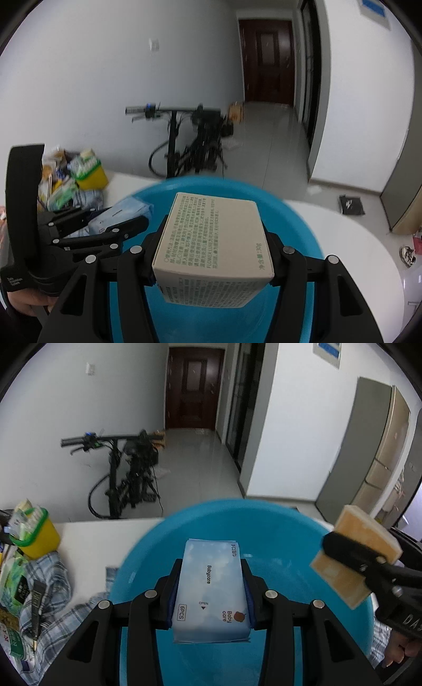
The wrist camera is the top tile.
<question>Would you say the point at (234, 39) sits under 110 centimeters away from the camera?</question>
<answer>nope</answer>
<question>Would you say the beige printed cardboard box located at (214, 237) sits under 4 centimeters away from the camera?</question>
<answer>nope</answer>
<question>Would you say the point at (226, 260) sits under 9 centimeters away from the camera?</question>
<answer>yep</answer>
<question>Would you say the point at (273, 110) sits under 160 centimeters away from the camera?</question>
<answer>nope</answer>
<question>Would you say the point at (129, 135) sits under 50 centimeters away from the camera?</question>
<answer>nope</answer>
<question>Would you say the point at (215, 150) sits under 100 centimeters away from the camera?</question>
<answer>nope</answer>
